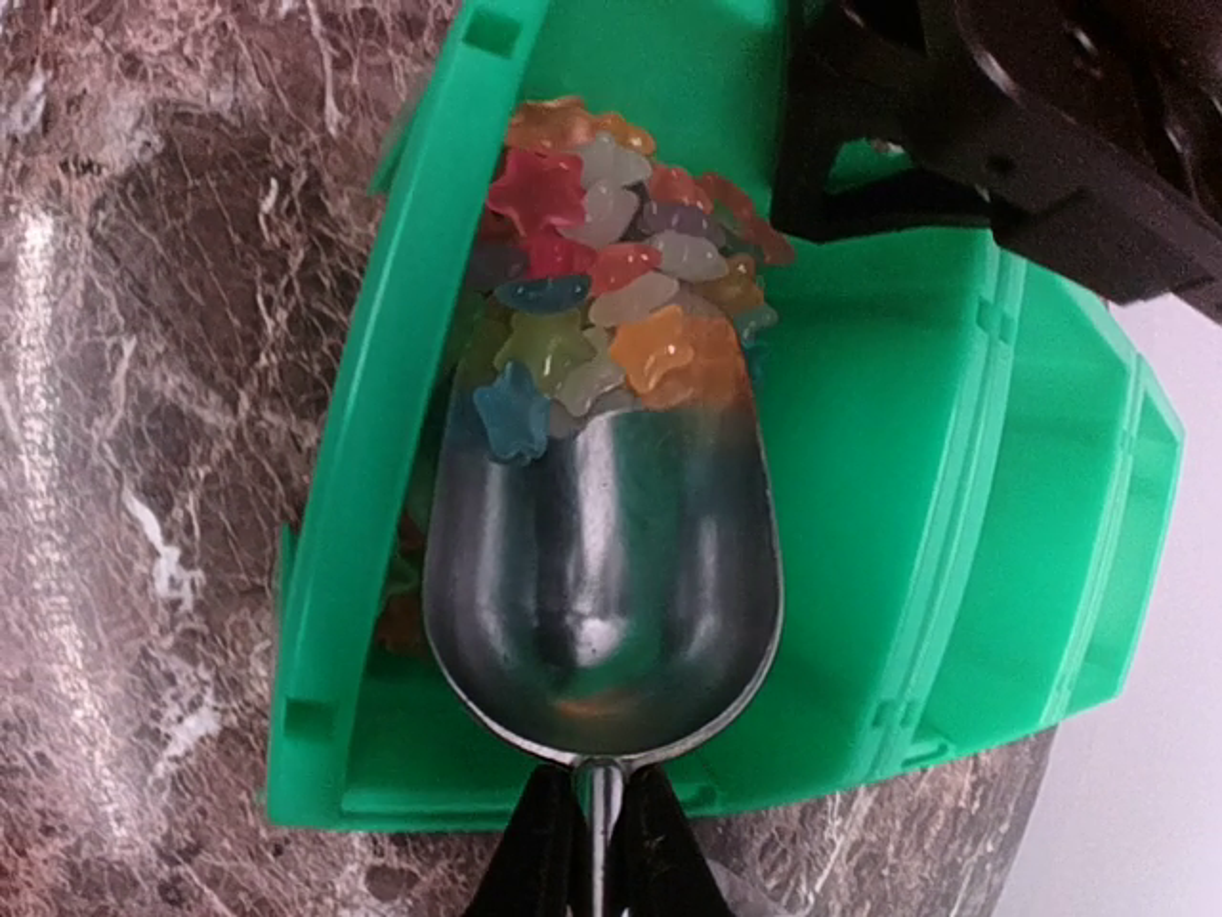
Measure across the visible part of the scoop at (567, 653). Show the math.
Physical size ≈ 5.3 cm
Edges: (433, 649), (769, 660)
Size in the image = √((769 − 433)² + (660 − 649)²) = 336 px
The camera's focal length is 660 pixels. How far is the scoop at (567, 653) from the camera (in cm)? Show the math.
Depth = focal length × physical size ÷ size in the image = 660 × 5.3 ÷ 336 = 10.4 cm
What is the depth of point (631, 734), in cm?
9.3
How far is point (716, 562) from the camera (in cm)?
11.0
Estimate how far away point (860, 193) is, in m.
0.13
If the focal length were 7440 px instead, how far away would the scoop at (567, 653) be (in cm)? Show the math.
Depth = focal length × physical size ÷ size in the image = 7440 × 5.3 ÷ 336 = 117.4 cm
